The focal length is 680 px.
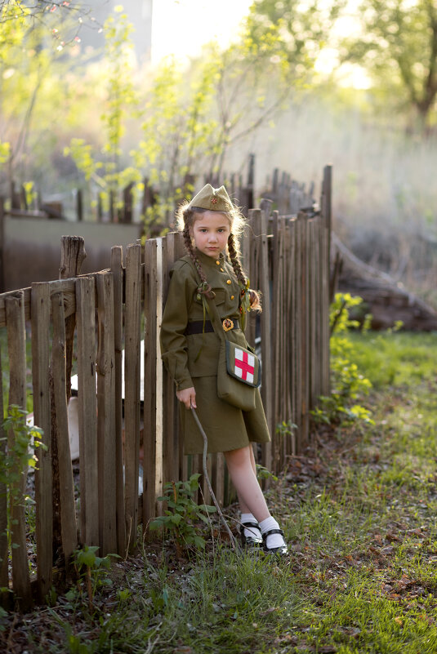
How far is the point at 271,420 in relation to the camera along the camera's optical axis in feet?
14.8

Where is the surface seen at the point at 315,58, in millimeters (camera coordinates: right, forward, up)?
(1140, 8023, 3151)

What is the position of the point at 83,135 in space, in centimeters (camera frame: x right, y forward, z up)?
(-380, 1931, 540)

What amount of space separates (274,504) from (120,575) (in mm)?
1331

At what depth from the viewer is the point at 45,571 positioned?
2.80m

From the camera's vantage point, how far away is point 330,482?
466cm

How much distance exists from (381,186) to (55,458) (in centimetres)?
1502

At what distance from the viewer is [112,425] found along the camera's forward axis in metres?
3.10

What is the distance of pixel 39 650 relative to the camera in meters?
2.49

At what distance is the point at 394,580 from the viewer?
3.39m

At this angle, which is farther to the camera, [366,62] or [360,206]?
[366,62]

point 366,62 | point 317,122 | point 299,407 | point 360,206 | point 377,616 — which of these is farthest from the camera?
point 366,62

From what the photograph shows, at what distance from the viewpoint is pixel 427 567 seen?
11.6ft

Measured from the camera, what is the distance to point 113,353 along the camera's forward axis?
307cm

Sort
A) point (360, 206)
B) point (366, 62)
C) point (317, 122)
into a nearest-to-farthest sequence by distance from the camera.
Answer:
point (360, 206), point (317, 122), point (366, 62)

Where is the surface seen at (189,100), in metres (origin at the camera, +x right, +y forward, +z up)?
(-0.47, 11.25, 3.73)

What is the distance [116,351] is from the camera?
10.1ft

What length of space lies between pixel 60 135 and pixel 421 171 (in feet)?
32.0

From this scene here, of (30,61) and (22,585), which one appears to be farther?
(30,61)

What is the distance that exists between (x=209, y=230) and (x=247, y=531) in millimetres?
1567

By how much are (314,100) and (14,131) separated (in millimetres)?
9401

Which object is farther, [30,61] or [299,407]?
[30,61]

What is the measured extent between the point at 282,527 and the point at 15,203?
625 cm
